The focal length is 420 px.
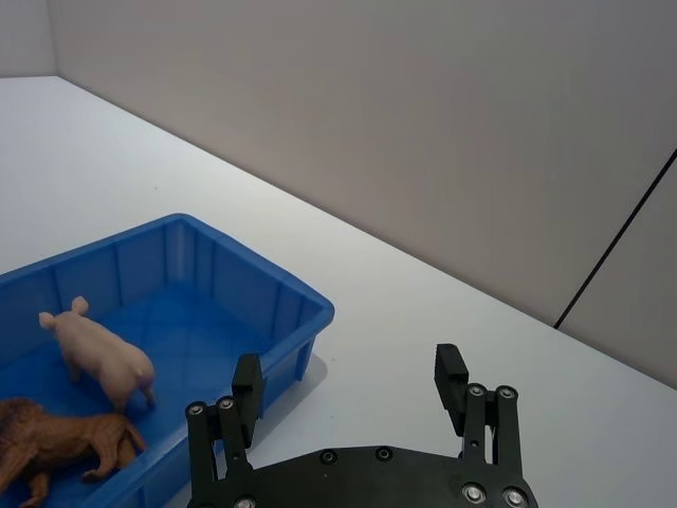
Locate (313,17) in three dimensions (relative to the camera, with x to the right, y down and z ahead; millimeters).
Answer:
(-28, -289, 504)

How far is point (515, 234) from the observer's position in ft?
1.547

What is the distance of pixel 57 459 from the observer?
0.232 m

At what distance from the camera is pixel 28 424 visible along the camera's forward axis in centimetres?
23.0

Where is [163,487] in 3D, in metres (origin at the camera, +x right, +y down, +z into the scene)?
(-0.096, 0.129, 0.228)

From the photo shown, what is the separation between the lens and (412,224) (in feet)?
1.766

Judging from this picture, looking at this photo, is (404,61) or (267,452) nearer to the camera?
(267,452)

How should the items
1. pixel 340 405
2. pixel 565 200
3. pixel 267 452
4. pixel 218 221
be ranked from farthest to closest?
pixel 218 221
pixel 565 200
pixel 340 405
pixel 267 452

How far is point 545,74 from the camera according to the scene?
399 millimetres

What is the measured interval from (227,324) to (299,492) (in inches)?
11.14

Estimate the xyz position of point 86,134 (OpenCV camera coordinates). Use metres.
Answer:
(-0.388, -0.186, 0.640)

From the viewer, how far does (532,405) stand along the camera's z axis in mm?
372

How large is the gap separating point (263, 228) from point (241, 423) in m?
0.398

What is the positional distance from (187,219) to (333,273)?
175 millimetres

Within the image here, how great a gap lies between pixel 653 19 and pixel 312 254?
0.384 meters

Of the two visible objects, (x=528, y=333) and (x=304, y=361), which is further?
(x=528, y=333)

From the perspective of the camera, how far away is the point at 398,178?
0.524 metres

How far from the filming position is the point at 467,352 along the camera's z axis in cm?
41.3

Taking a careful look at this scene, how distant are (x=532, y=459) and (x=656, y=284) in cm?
23.0

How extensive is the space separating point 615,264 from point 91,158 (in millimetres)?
670

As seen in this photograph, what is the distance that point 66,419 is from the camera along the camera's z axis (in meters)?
0.243

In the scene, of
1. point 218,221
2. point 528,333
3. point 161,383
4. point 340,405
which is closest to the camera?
point 161,383

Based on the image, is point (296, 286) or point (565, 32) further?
point (565, 32)
